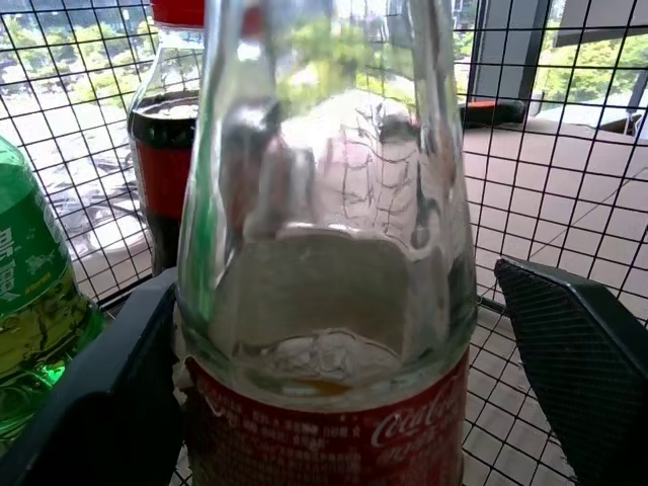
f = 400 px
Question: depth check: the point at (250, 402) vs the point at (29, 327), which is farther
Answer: the point at (29, 327)

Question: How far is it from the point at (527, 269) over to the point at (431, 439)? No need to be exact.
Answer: approx. 5 centimetres

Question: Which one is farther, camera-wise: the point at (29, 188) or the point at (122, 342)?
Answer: the point at (29, 188)

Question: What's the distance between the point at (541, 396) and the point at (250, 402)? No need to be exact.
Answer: approx. 6 centimetres

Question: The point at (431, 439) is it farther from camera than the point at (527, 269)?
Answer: no

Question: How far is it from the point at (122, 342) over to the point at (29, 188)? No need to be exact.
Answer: approx. 10 centimetres

